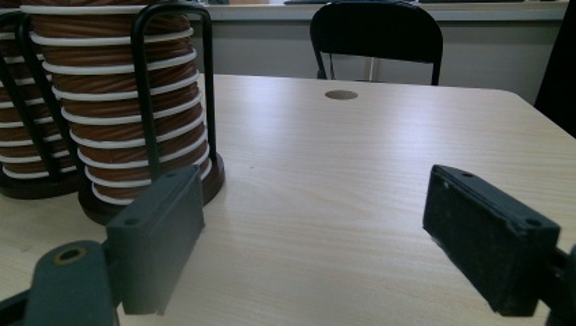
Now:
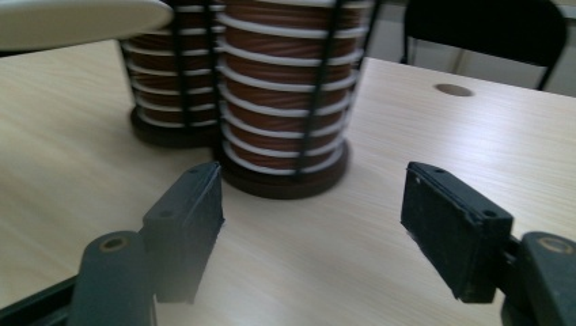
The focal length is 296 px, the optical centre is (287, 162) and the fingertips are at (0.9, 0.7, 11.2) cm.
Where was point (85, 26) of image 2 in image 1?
out of view
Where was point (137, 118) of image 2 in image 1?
[3, 175]
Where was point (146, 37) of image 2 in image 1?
out of view
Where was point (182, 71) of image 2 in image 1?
[31, 120]
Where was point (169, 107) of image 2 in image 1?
[28, 158]
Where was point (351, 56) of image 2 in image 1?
[185, 81]
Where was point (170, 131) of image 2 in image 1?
[36, 181]
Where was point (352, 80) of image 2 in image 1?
[194, 102]
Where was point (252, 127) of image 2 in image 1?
[102, 163]
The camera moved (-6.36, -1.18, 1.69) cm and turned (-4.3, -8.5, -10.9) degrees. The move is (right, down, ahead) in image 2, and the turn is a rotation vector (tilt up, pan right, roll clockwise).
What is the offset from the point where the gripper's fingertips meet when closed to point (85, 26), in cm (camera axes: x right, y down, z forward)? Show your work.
In image 1: out of view, so can't triangulate
Estimated depth ≈ 12.1 cm
Right of the camera = (x − centre x) × depth ÷ focal length = (85 − 287) × 12.1 ÷ 296 = -8.3 cm
Down from the camera = (y − centre y) × depth ÷ focal length = (26 − 162) × 12.1 ÷ 296 = -5.6 cm
From the fingertips = (right, down, depth) − fingertips = (-8.3, -5.6, 12.1) − (0.9, 0.7, 11.2) = (-9.2, -6.3, 0.9) cm
Between the fingers? no
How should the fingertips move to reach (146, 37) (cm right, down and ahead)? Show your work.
In image 1: out of view, so can't triangulate
Estimated depth ≈ 20.1 cm
Right of the camera ≈ -9.7 cm
Down from the camera ≈ -8.6 cm
From the fingertips = (right, down, depth) − fingertips = (-9.7, -8.6, 20.1) − (0.9, 0.7, 11.2) = (-10.6, -9.3, 8.9) cm
Between the fingers? no
